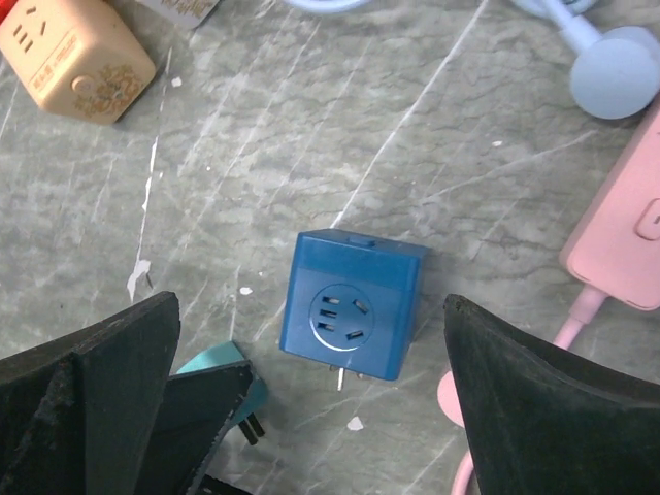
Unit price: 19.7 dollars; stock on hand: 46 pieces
- What's the depth to pixel (440, 298)? A rough figure will do. Spell it out.
- twenty-five centimetres
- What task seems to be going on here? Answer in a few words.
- Reaching to grasp an object
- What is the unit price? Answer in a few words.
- 19.7 dollars
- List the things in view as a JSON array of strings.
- ["blue cube-shaped socket adapter", "peach-coloured cube-shaped socket adapter", "pink block with a pink cord", "teal object with dark prongs", "light blue object with a rounded end", "black gripper fingers", "grey marbled surface"]
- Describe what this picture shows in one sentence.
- A black two-fingered gripper is held over a grey marbled surface with a blue cube-shaped socket adapter between its fingers and other colourful electrical items around it.
